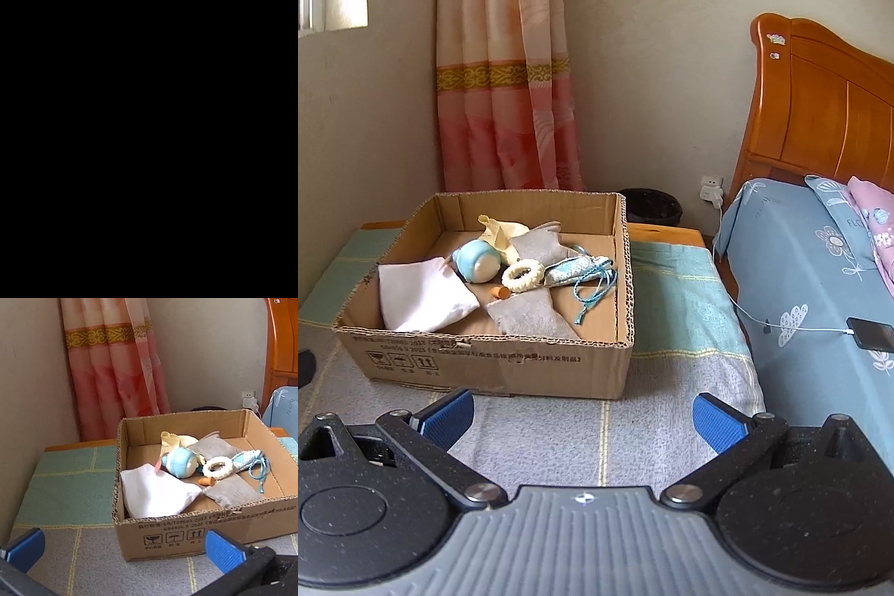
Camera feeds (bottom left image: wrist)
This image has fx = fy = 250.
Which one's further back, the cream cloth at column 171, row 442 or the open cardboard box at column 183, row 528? the cream cloth
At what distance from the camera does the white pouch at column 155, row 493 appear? approximately 35.5 centimeters
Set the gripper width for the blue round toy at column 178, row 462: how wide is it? approximately 4.7 centimeters
